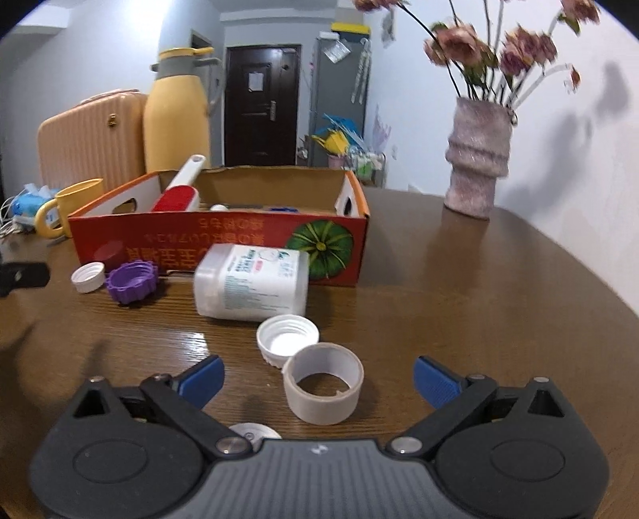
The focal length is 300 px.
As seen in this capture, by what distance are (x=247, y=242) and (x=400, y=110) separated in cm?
181.8

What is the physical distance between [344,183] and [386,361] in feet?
1.021

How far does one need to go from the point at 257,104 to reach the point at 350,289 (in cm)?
473.3

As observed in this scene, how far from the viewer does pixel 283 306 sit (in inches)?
8.29

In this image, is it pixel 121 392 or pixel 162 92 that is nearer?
pixel 121 392

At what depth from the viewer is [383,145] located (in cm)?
198.3

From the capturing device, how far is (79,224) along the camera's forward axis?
0.787 ft

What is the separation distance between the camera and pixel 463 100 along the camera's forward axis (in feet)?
1.439

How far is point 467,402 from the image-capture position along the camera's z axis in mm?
72

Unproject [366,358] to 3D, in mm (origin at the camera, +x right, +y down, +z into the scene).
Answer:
(32, 50, 206)

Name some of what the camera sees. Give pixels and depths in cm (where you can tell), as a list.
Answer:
- tape ring [324, 389]
- table [459, 304]: 26.9 cm

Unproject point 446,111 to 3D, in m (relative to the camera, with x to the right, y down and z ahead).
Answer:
(0.533, -0.751, 1.018)

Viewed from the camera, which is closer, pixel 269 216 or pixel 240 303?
pixel 240 303

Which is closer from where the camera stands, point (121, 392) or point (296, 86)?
point (121, 392)

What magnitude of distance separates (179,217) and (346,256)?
154 mm

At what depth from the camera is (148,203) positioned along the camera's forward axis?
41.1cm

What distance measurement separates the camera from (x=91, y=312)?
8.60 inches

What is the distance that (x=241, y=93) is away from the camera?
3.799m
